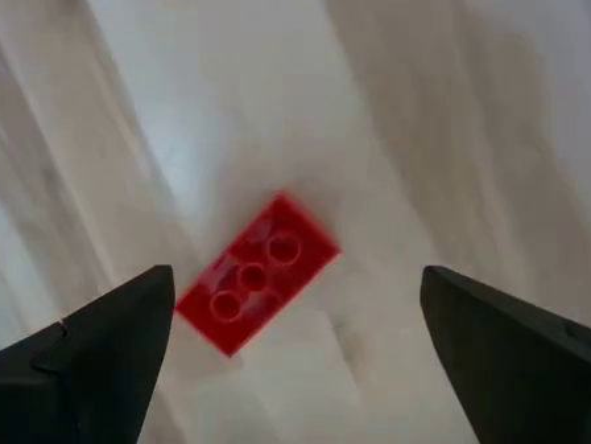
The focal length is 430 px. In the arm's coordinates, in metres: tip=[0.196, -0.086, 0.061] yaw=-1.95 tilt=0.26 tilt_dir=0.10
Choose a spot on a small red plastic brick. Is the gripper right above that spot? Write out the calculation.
Small red plastic brick: pixel (255, 272)
Spot straight below the gripper: (308, 244)
Gap right in the picture ≈ -0.020 m
Gap up in the picture ≈ -0.012 m
Picture right, in the arm's axes = (cos(yaw), sin(yaw)) = (cos(-1.95), sin(-1.95)) = (-0.370, -0.929)
Picture up, in the arm's axes = (-sin(yaw), cos(yaw)) = (0.929, -0.370)
Move = gap right · picture right + gap up · picture up = -0.020 · (-0.370, -0.929) + (-0.012) · (0.929, -0.370) = (-0.004, 0.023) m
Target = tip + move = (0.196, -0.086) + (-0.004, 0.023) = (0.192, -0.063) m
Length of the move = √((-0.004)² + 0.023²) = 0.023 m
Lined up (within 0.02 m)? 0.023 ≥ 0.02, so no
